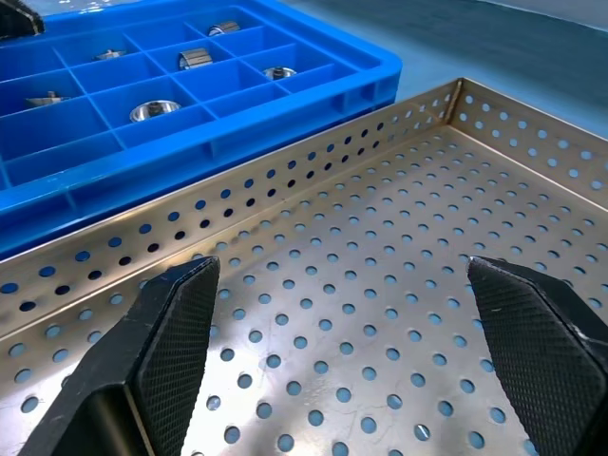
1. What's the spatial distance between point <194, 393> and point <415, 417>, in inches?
Straight line: 4.2 inches.
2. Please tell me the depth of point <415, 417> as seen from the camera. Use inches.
Approximately 5.9 inches.
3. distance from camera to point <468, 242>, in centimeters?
Around 21.5 centimeters.
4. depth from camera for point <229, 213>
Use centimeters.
It's 21.5 centimeters away.
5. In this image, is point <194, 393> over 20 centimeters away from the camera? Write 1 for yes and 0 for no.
0
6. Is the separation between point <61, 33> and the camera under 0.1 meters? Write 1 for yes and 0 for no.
0
